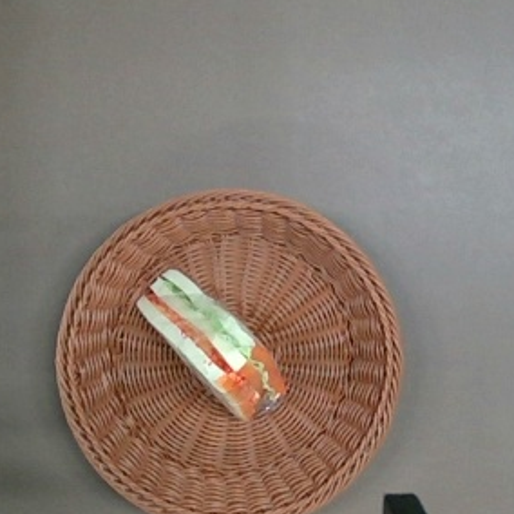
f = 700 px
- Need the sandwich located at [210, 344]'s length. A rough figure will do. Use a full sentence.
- The physical length of the sandwich located at [210, 344] comes to roughly 150 millimeters.
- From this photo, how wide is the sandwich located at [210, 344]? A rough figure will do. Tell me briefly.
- Edge to edge, the sandwich located at [210, 344] spans 51 millimeters.
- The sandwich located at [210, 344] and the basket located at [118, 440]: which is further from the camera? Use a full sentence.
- Measured from the camera, the farther of the sandwich located at [210, 344] and the basket located at [118, 440] is the basket.
